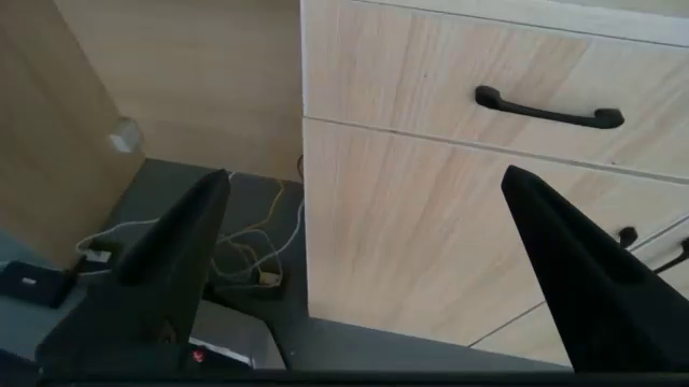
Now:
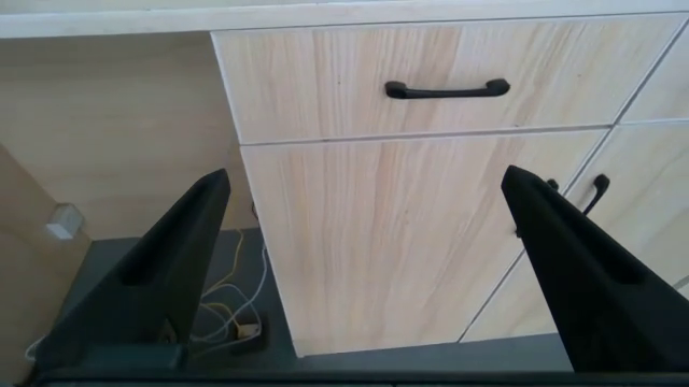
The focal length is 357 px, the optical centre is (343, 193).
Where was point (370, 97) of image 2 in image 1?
[456, 98]
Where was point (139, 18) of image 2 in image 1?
out of view
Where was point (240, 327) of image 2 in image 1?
[262, 274]
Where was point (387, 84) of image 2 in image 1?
[478, 88]
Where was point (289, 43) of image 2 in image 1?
[382, 22]
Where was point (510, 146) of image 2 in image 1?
[597, 183]
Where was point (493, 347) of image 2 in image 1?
[503, 364]
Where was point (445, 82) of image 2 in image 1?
[547, 100]
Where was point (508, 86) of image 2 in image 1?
[622, 120]
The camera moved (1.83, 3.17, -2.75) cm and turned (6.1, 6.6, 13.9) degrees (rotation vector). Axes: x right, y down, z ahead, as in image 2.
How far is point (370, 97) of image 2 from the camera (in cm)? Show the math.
Match in image 1: (456, 98)
Lens distortion: small
Without the rotation = (456, 98) rotated by (-6.1, -6.6, -13.9) degrees = (390, 121)
Parallax in y = 121 - 97 = 24 px
Pixels from centre = 121 - 193 = -72 px
Depth = (focal length * move down - pixels from centre * move ahead) / parallax = (357 * 3.17 - (-72) * (-2.75)) / 24 = (1131.69 - 198) / 24 = 933.69 / 24 = 38.9 cm
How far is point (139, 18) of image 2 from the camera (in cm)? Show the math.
Match in image 1: out of view, so can't triangulate
Depth by eye: about 29.4 cm
